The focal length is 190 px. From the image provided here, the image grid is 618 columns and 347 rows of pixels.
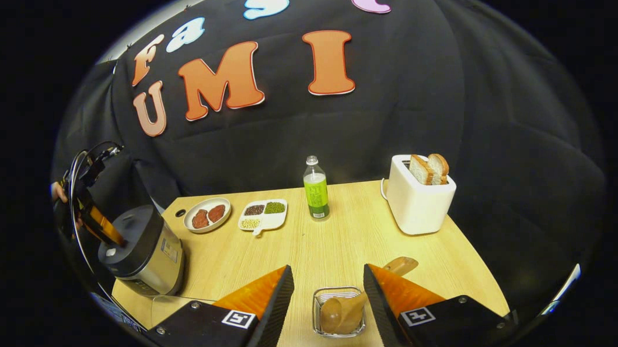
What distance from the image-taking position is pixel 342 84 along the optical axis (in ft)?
1.887

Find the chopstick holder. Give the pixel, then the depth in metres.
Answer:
(339, 312), 0.172 metres

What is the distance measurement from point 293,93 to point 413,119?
0.456 meters

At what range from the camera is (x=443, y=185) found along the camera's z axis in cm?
32.8

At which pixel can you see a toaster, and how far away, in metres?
[421,196], 0.340 metres

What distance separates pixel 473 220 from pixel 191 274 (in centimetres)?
103.4

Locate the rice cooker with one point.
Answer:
(143,251)

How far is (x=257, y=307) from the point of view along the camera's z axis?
7.8 cm

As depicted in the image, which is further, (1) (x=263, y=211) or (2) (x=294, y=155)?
(2) (x=294, y=155)

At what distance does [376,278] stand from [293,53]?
0.703 meters

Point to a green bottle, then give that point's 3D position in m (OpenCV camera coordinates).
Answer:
(317, 188), at (0.021, 0.044, 0.474)

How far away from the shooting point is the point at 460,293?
198mm

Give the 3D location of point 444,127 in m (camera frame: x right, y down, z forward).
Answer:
(0.550, -0.230, 0.607)

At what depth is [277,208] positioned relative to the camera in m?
0.590

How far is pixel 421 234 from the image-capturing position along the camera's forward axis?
392mm

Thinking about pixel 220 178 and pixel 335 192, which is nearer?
pixel 335 192

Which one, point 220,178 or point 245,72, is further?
point 220,178

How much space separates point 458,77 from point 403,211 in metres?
0.701

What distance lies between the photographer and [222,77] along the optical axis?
22.06 inches

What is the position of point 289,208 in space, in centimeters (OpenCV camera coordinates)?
(-6.4, 12.9, 60.4)

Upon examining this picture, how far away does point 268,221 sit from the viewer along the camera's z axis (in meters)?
0.530
